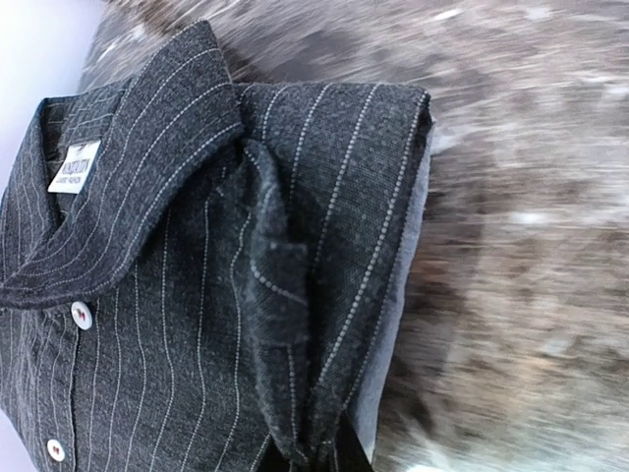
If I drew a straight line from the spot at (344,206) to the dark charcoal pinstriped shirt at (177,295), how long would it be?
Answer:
Roughly 5.9 centimetres in a straight line.
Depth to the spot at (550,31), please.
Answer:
It's about 8.6 centimetres away.
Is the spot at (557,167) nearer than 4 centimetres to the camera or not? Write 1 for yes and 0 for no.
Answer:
0
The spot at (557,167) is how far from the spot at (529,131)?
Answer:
Straight line: 1.5 centimetres.
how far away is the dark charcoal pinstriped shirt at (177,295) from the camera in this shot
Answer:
Looks like 9.6 centimetres.
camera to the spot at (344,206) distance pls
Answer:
About 6.7 centimetres.
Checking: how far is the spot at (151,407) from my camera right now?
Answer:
Approximately 10.1 centimetres.
